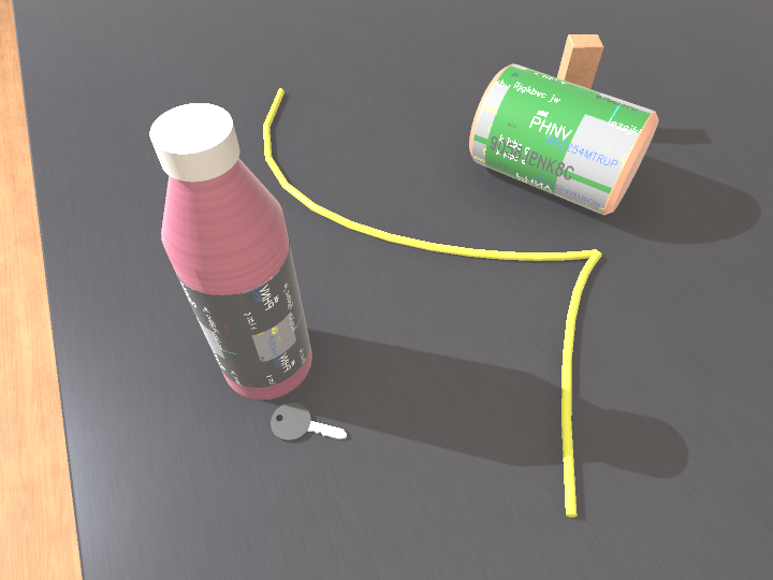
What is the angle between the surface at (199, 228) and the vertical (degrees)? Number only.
22
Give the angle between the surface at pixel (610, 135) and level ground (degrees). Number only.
33
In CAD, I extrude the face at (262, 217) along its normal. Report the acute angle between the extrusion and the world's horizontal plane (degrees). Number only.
22
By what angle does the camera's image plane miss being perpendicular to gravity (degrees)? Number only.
37
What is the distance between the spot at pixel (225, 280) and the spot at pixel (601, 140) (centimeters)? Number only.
25.6
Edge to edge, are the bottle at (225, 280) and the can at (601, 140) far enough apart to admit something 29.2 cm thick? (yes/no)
No
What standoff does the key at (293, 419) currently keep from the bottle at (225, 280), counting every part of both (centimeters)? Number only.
0.7
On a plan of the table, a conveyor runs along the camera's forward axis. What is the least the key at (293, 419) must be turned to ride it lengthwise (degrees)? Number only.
87
